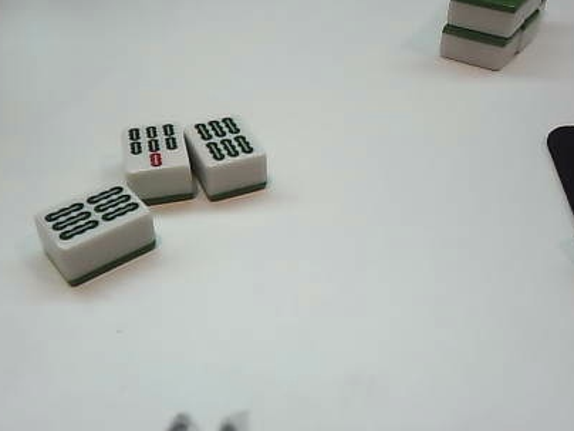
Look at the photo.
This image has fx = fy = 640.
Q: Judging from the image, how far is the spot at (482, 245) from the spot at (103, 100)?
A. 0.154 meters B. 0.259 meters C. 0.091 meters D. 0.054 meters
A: B. 0.259 meters
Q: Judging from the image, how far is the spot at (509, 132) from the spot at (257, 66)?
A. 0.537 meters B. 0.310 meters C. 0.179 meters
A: C. 0.179 meters
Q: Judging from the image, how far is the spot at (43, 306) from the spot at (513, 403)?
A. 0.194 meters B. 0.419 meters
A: A. 0.194 meters
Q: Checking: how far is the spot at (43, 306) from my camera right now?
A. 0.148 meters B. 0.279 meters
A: B. 0.279 meters
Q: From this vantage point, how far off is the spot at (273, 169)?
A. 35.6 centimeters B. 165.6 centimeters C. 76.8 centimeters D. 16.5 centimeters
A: A. 35.6 centimeters
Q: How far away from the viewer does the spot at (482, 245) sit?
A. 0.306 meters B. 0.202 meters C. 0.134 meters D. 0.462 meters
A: A. 0.306 meters
